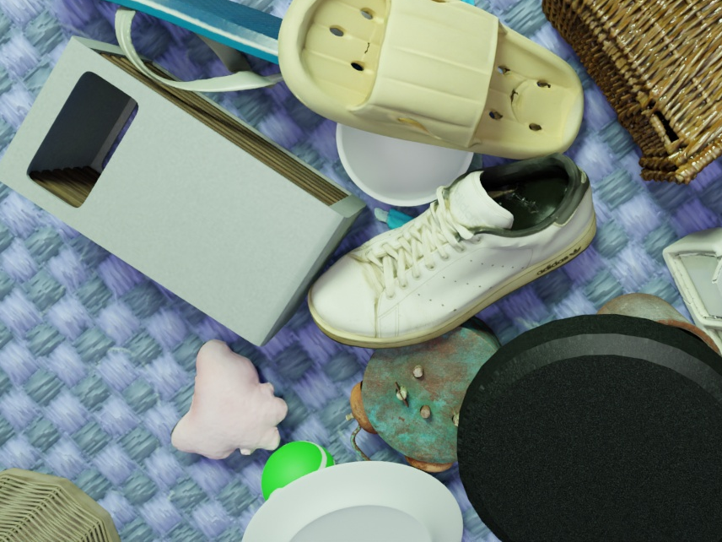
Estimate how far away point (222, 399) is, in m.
0.635
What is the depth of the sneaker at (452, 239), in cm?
58.6
